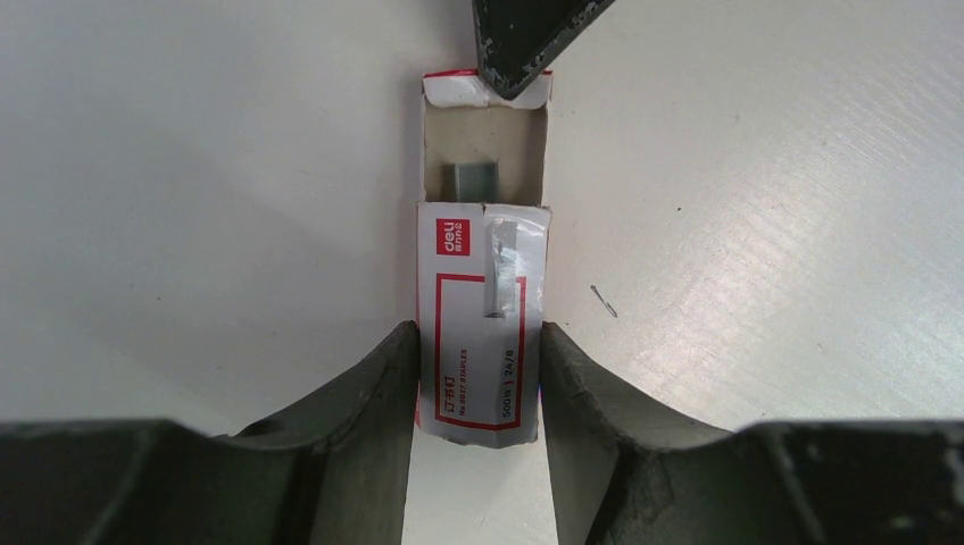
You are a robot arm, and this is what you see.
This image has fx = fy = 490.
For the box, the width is 35 millimetres.
